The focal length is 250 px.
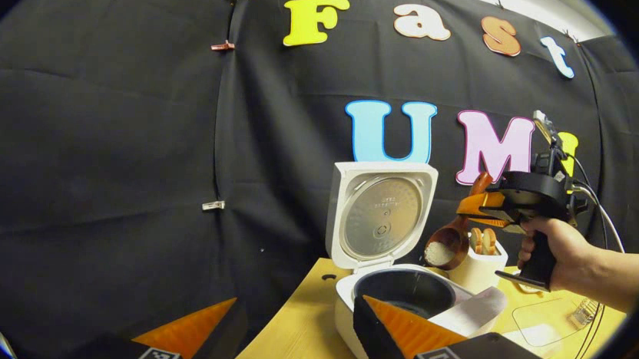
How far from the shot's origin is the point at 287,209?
0.934 metres

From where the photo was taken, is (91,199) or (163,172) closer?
(91,199)

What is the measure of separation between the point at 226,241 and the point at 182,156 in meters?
0.430

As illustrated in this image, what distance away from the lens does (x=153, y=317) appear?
539 millimetres

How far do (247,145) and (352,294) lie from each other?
730mm

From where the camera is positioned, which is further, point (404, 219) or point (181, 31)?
point (181, 31)

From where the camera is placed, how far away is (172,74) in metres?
0.650

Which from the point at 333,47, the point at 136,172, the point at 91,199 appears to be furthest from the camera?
the point at 333,47

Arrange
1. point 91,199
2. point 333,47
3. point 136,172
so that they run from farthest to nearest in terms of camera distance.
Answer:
point 333,47
point 136,172
point 91,199

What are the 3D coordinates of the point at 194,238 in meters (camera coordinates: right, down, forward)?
(-0.441, 0.237, 0.771)

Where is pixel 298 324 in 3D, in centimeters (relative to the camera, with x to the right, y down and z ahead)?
(-4.1, 38.0, 47.7)

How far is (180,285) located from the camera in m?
0.679

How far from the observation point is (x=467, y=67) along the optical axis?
73.7cm

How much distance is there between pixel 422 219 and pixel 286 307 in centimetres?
41.9

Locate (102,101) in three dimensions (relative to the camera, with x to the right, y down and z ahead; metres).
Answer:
(-0.561, -0.246, 0.427)

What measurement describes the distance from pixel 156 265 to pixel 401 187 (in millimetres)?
736

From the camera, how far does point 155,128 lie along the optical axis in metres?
0.616

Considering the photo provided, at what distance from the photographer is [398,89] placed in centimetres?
81.1

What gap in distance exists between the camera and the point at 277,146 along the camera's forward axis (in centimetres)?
89.2

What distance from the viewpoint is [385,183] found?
44.9 cm

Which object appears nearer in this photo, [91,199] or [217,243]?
[91,199]

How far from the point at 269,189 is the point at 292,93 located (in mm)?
431

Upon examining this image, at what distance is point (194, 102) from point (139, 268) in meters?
0.670
